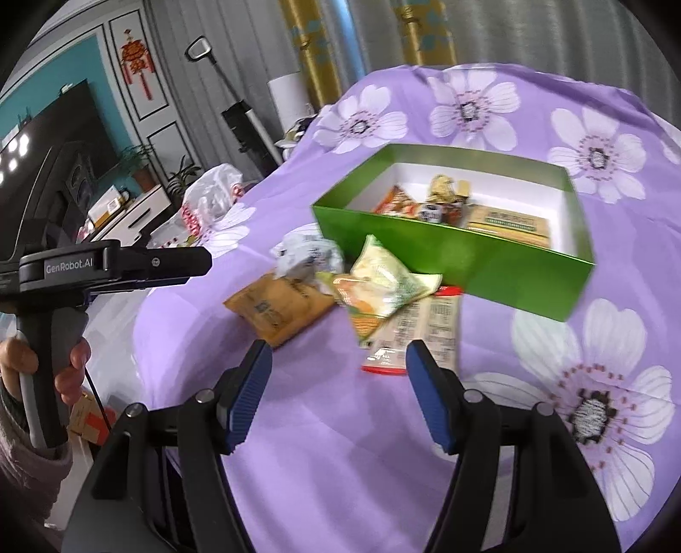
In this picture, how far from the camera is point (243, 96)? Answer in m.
Approx. 1.261 m

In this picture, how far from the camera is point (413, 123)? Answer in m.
Approx. 0.533 m

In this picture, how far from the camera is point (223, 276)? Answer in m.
Approx. 0.329 m

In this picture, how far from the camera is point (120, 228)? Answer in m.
Approx. 1.409 m

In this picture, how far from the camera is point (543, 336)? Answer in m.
Approx. 0.169 m

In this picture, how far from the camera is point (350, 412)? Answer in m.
Approx. 0.172 m

